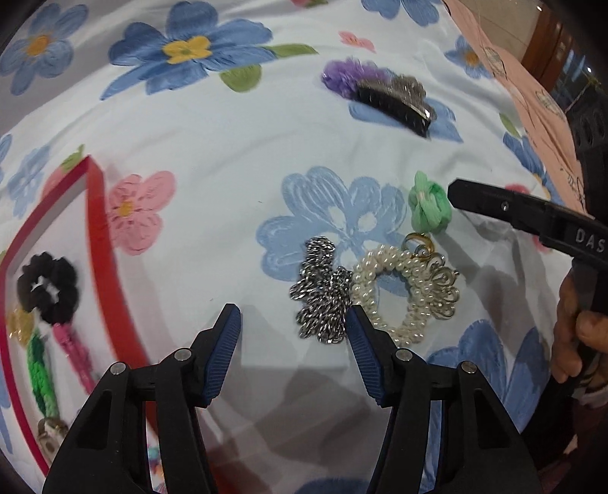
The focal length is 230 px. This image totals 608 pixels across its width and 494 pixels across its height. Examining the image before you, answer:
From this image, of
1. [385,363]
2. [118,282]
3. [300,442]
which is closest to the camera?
[385,363]

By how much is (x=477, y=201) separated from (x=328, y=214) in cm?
9.8

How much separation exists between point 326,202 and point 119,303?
0.492 feet

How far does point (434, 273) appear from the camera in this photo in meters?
0.133

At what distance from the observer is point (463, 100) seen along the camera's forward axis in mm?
268

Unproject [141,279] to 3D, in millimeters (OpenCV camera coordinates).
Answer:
(-98, 19, 129)

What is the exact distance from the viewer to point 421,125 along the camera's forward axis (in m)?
0.188

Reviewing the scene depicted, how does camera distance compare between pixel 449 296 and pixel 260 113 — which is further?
pixel 260 113

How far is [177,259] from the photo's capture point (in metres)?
0.136

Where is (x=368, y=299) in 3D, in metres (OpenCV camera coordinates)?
(0.043, 0.028, 0.127)

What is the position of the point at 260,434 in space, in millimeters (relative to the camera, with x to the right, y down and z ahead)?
(-17, 97, 95)

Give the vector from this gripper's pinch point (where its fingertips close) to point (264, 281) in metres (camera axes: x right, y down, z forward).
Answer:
(-0.016, -0.017, 0.003)

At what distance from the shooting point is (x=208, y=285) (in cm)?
13.0

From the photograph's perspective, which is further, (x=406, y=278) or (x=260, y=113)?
(x=260, y=113)

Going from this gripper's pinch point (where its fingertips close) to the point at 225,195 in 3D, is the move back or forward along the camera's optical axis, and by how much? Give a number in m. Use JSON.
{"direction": "forward", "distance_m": 0.023}

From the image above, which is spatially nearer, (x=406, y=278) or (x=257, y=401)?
(x=257, y=401)

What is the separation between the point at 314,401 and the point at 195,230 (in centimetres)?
12.6

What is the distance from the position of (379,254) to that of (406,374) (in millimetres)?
87

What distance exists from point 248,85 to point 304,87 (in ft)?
0.203

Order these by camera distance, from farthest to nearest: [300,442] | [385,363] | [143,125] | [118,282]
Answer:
1. [143,125]
2. [118,282]
3. [300,442]
4. [385,363]

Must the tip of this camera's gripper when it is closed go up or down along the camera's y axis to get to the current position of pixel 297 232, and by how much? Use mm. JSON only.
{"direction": "up", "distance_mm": 46}

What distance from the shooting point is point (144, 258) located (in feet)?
0.442

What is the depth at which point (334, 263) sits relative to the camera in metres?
0.140

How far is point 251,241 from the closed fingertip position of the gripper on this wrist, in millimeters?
49

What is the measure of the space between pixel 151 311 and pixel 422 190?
0.196 m

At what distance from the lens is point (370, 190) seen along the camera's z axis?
16.1 cm

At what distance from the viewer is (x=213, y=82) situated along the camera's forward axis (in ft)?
0.675
